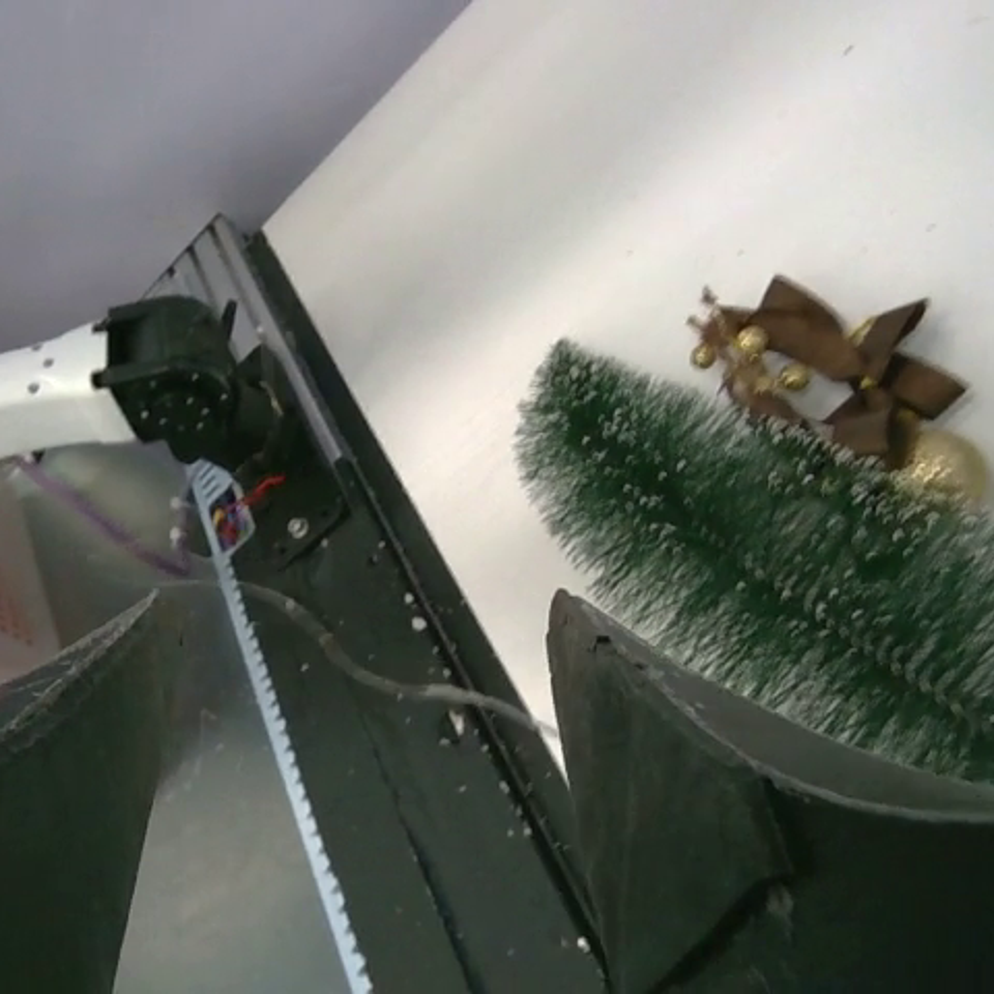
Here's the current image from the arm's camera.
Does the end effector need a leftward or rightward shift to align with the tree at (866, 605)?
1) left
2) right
2

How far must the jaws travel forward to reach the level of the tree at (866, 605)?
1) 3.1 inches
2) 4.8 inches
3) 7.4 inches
1

